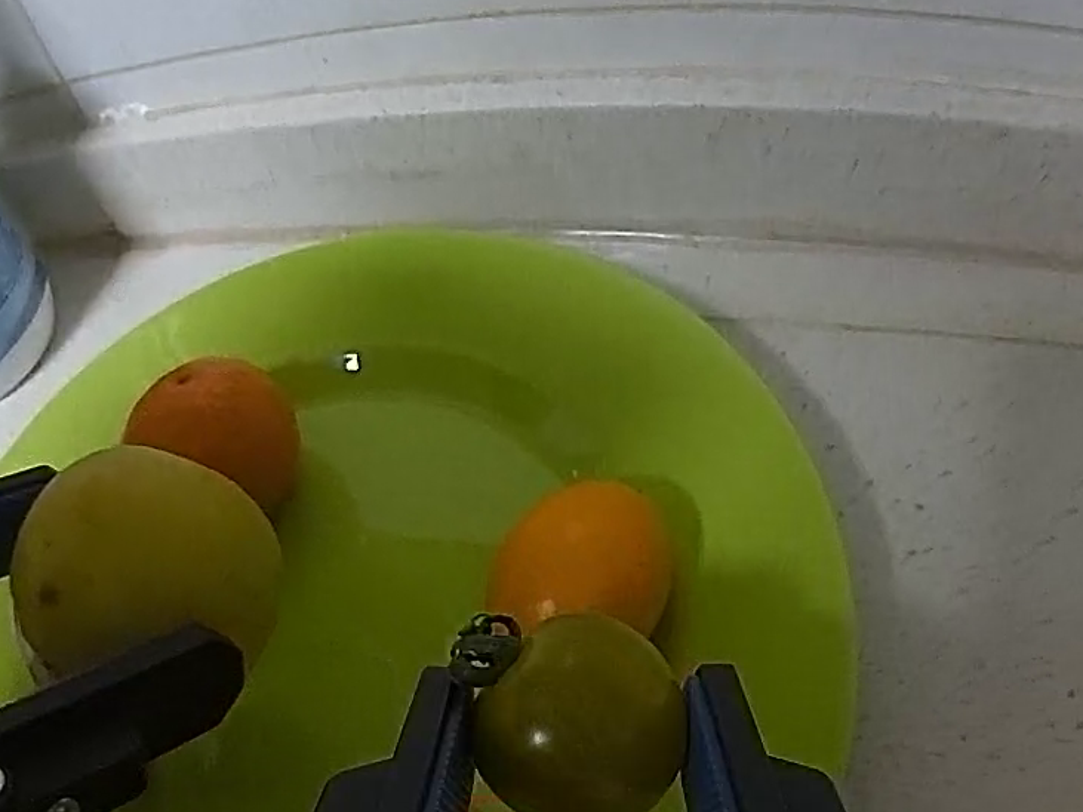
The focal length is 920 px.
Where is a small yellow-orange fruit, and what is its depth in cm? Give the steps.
Pixel: (587, 554)
Edge pixels: (497, 552), (676, 561)
Size in pixels = sqrt((676 - 497)^2 + (561 - 552)^2) = 179 px
Actual size ≈ 3.2 cm
Distance from the camera = focal length * actual size / size in pixels = 920 * 3.2 / 179 = 16.4 cm
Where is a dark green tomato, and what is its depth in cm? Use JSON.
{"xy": [582, 725], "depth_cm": 10.5}
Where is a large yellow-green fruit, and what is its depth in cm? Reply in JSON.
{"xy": [142, 562], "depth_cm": 12.9}
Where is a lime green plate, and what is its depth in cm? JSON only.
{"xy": [787, 495], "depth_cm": 16.9}
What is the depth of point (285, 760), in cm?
17.2
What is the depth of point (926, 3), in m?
0.18
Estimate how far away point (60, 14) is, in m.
0.23
